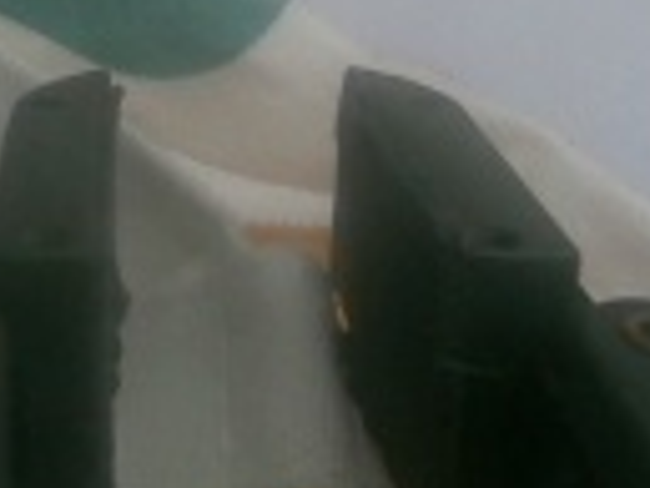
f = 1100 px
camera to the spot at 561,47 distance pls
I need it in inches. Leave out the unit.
9.4
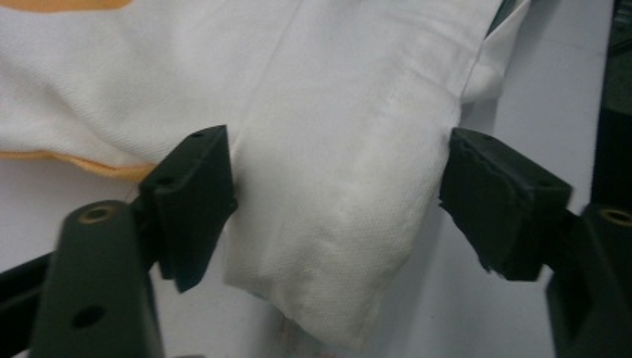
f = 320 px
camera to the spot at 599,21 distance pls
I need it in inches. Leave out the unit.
7.1
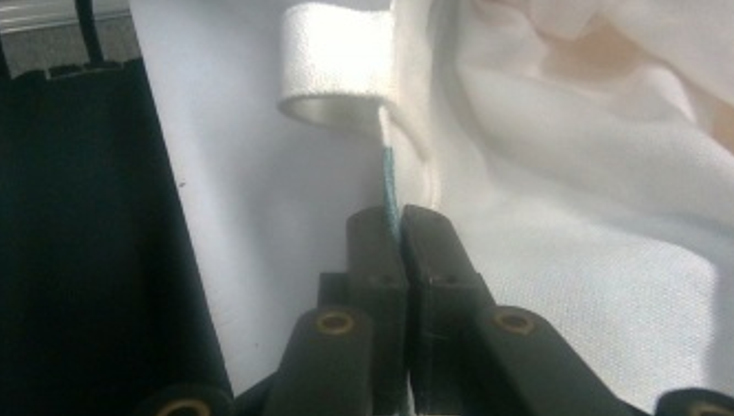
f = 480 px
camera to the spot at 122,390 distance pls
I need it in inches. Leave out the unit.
7.7
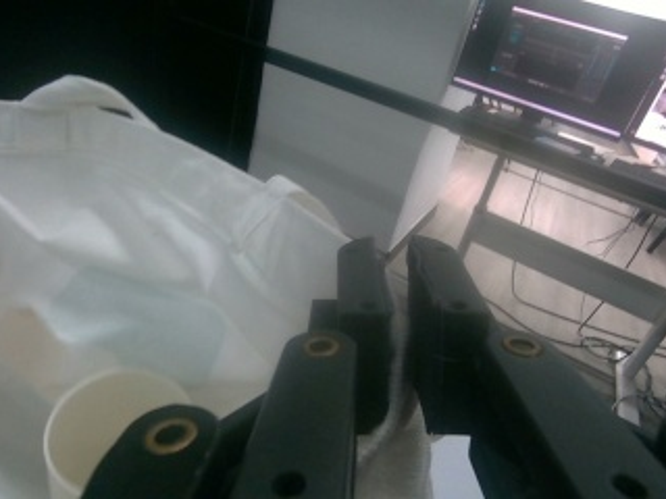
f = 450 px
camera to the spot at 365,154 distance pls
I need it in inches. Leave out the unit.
72.4
